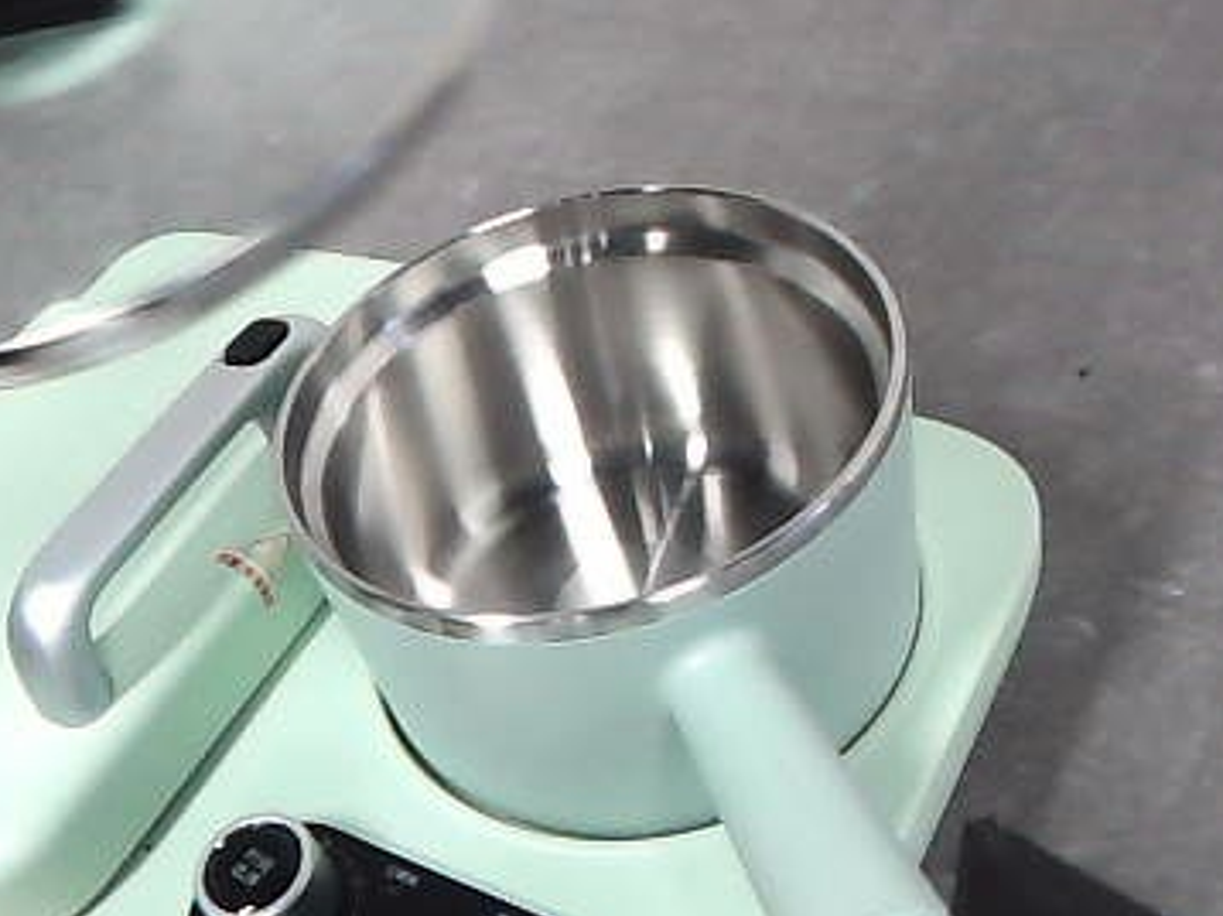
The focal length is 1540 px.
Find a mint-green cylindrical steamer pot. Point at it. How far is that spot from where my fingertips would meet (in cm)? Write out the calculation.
Where the fingertips would meet: at (435, 878), depth ≈ 12.3 cm
Mint-green cylindrical steamer pot: at (596, 452), depth ≈ 44.1 cm
Ahead = object depth - fingertip depth = 44.1 - 12.3 = 31.8 cm
Right of the fingertips ≈ 4.9 cm
Down from the fingertips ≈ -4.5 cm
Distance = sqrt(ahead^2 + right^2 + down^2) = sqrt(31.8^2 + 4.9^2 + (-4.5)^2) = 32.5 cm
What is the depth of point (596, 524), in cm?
44.2
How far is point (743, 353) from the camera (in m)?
0.40
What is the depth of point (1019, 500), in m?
0.42
